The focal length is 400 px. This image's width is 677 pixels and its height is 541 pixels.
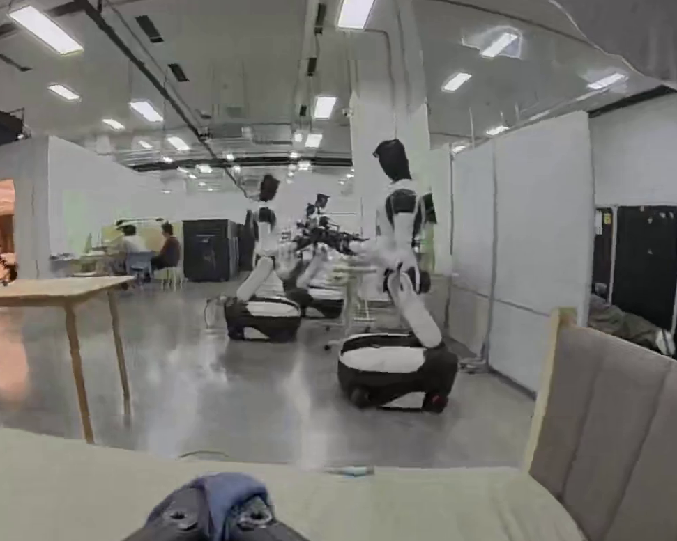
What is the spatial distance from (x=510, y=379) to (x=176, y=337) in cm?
309.1

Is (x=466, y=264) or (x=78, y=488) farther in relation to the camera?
(x=466, y=264)

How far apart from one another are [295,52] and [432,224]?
6.702 m

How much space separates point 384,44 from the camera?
5565mm

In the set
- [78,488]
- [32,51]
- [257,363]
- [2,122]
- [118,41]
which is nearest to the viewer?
[78,488]

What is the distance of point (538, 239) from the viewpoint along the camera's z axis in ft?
8.185

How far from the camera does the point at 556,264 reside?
232.7 centimetres

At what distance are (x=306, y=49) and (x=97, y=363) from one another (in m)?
5.957

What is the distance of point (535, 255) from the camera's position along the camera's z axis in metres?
2.534

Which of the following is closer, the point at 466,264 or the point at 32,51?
the point at 466,264

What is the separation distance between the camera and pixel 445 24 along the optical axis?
6264 millimetres

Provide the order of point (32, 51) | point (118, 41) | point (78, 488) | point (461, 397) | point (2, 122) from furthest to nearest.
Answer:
point (32, 51)
point (2, 122)
point (118, 41)
point (461, 397)
point (78, 488)

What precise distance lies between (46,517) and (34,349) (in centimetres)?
330.9

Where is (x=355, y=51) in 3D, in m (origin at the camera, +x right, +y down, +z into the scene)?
(0.443, -3.331, 5.593)

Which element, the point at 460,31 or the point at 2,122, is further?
the point at 460,31

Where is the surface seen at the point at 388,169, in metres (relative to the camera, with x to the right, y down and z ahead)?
(0.312, -0.599, 2.352)

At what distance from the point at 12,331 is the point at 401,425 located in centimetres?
425.3

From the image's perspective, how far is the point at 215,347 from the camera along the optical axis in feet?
11.212

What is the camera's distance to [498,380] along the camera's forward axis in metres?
2.870

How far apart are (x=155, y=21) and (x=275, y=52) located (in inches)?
97.35

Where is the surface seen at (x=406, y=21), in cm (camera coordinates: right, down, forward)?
(128.9, -383.9, 551.6)

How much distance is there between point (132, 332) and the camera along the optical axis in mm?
3801

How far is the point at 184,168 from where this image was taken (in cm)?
806.6
